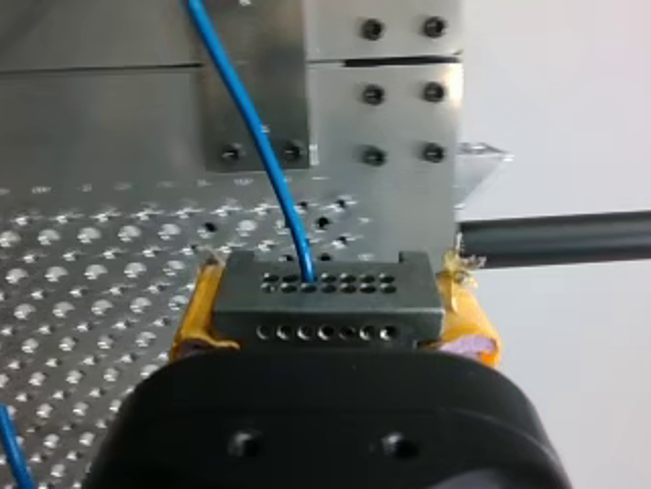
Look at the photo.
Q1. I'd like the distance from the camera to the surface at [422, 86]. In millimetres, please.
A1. Around 323 mm

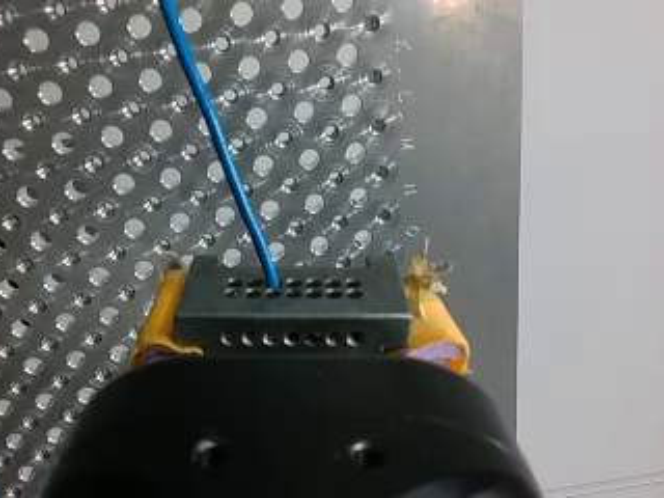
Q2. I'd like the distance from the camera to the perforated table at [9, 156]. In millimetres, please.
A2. Around 277 mm

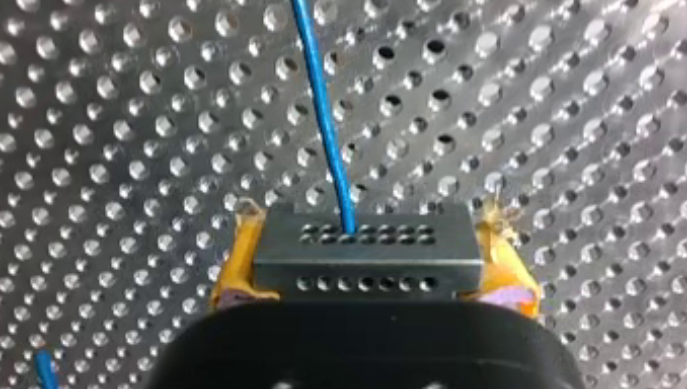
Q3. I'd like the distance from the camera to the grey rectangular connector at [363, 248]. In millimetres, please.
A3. Around 112 mm

